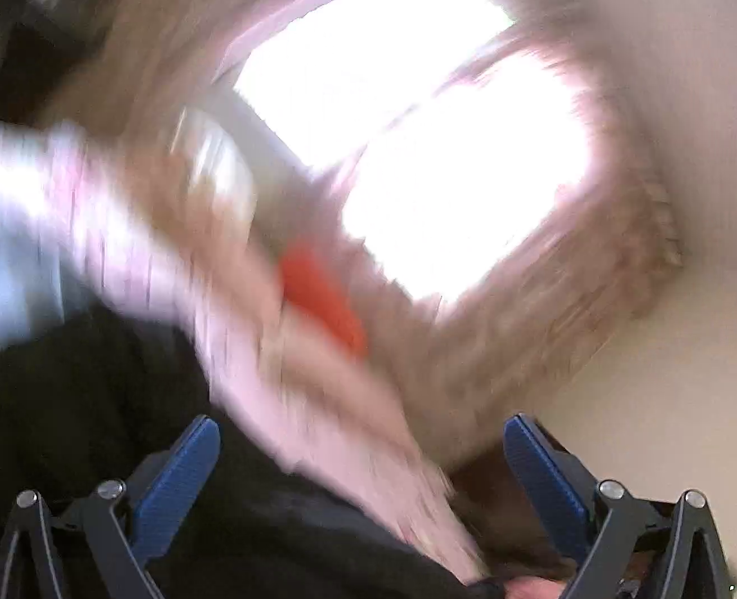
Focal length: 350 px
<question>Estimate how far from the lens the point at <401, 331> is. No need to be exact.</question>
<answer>roughly 139 centimetres</answer>
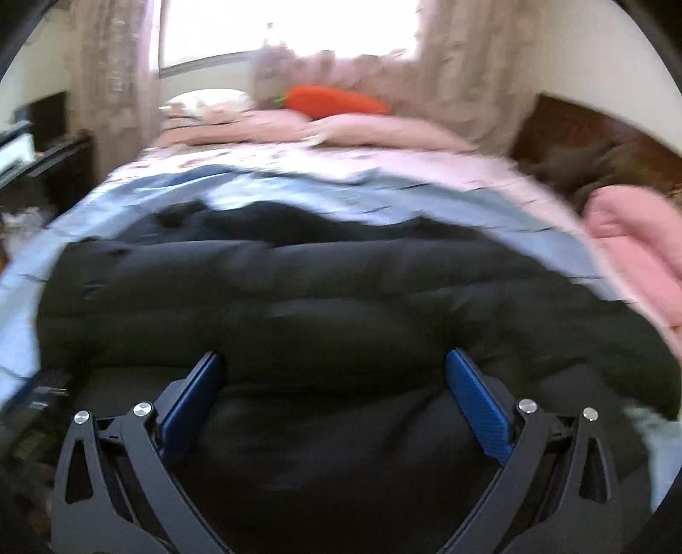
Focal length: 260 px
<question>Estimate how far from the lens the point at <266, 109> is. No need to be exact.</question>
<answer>roughly 102 centimetres</answer>
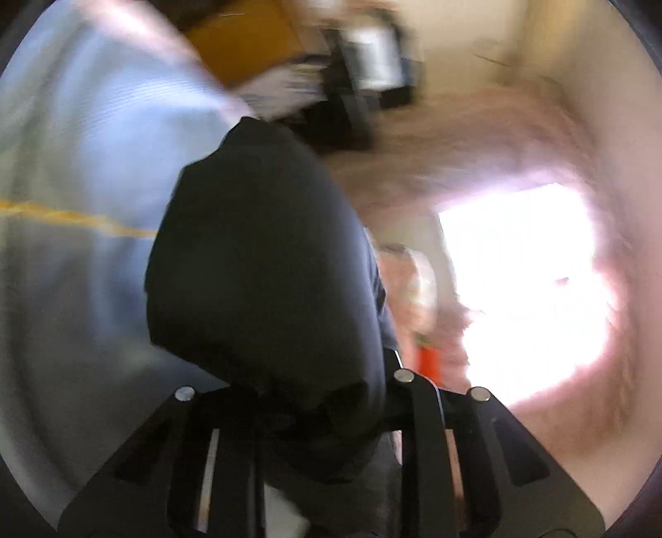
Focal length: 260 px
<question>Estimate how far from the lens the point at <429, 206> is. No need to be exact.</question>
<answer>roughly 140 centimetres</answer>
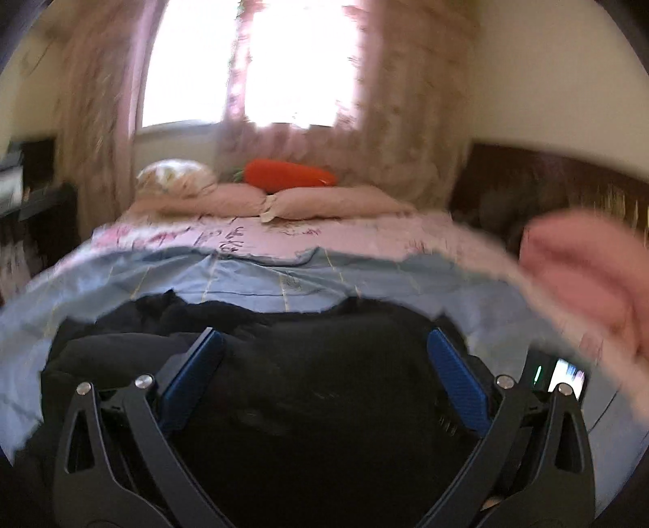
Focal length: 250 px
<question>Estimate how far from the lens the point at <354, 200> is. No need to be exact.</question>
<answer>roughly 110 centimetres</answer>
